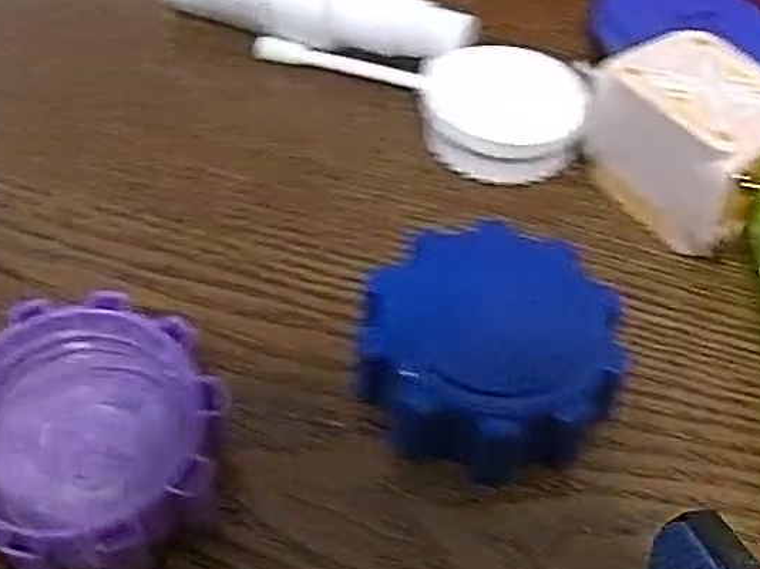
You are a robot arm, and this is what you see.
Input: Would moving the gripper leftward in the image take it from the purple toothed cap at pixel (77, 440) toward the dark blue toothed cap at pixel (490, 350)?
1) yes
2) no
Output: 2)
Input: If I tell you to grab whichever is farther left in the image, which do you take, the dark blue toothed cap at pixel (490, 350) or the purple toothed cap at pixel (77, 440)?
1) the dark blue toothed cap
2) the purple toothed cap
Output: 2)
